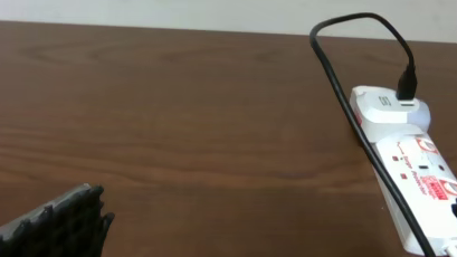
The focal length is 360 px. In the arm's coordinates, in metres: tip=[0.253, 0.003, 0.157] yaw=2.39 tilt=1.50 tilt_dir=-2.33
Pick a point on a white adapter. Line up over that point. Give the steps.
White adapter: at (394, 121)
Spot straight below the gripper: below the picture
Gap right in the picture ≈ 0.119 m
Gap up in the picture ≈ 0.221 m
Picture right, in the arm's axes = (cos(yaw), sin(yaw)) = (cos(2.39), sin(2.39)) = (-0.731, 0.683)
Picture up, in the arm's axes = (-sin(yaw), cos(yaw)) = (-0.683, -0.731)
Move = gap right · picture right + gap up · picture up = 0.119 · (-0.731, 0.683) + 0.221 · (-0.683, -0.731) = (-0.238, -0.080) m
New position = tip + move = (0.253, 0.003) + (-0.238, -0.080) = (0.015, -0.077) m
Distance to move = √((-0.238)² + (-0.080)²) = 0.251 m
Lined up before moving (within 0.02 m)? 0.251 ≥ 0.02, so no
